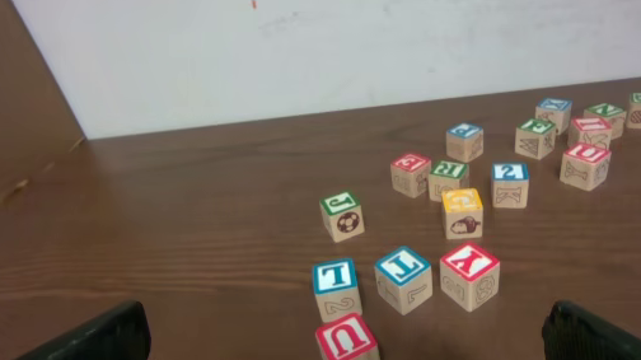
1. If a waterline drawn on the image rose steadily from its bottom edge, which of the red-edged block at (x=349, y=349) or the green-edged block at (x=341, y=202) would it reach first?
the red-edged block
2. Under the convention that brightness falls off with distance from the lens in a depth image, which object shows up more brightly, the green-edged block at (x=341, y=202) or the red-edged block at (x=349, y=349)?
the red-edged block
